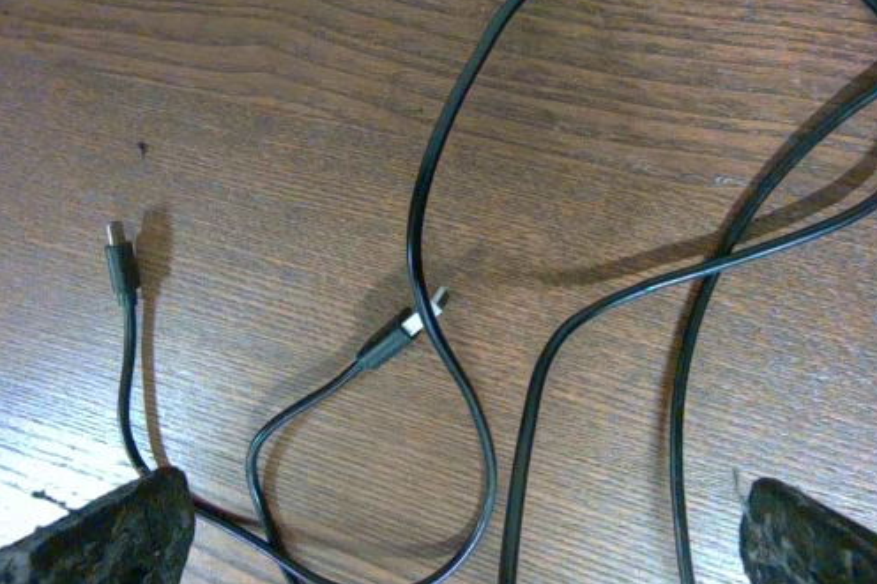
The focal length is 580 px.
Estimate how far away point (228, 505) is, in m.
0.20
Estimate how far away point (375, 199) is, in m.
0.17
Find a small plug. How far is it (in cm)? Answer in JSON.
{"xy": [121, 255], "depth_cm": 18.7}
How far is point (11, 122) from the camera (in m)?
0.20
